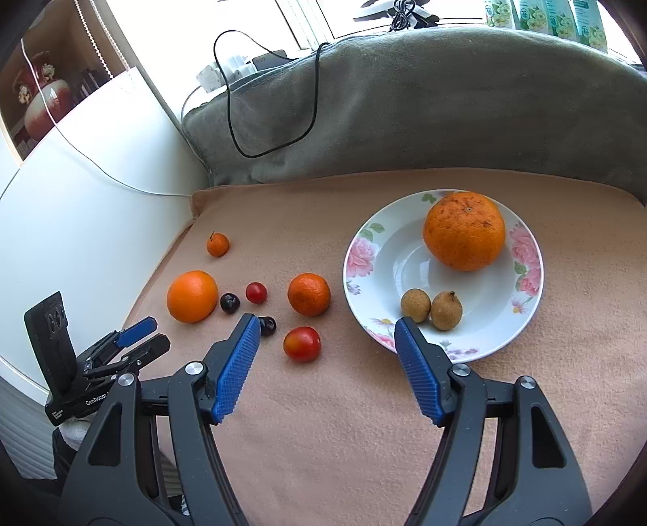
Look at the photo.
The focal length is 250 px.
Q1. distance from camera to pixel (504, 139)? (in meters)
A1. Pixel (504, 139) sits about 0.205 meters away.

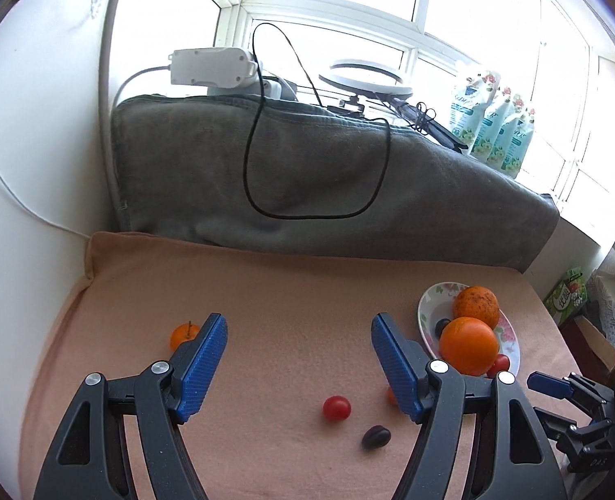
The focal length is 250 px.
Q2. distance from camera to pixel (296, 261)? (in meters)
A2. Pixel (296, 261) sits about 0.335 meters away.

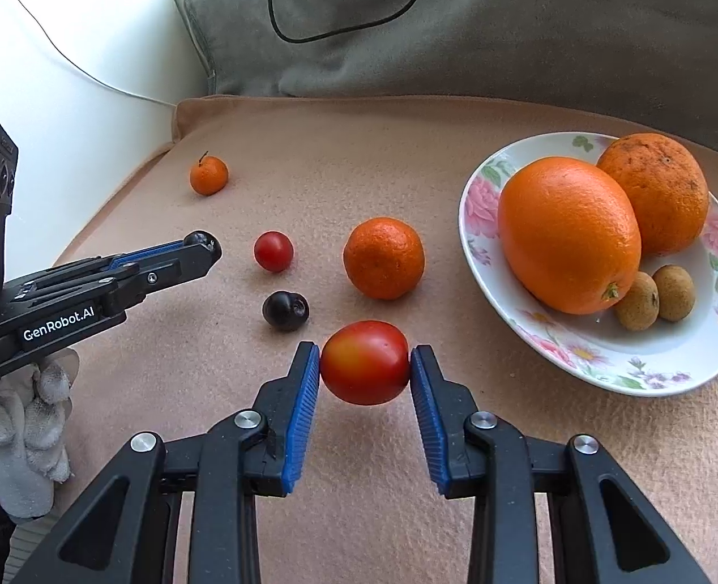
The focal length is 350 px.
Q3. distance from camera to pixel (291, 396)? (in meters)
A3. Pixel (291, 396) sits about 0.090 meters away.

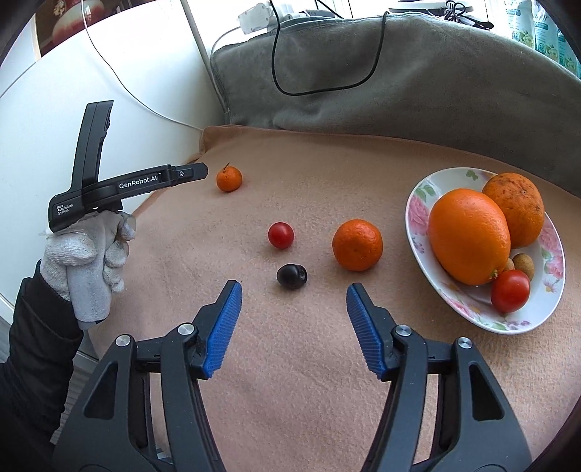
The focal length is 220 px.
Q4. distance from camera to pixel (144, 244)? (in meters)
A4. Pixel (144, 244) sits about 0.276 meters away.

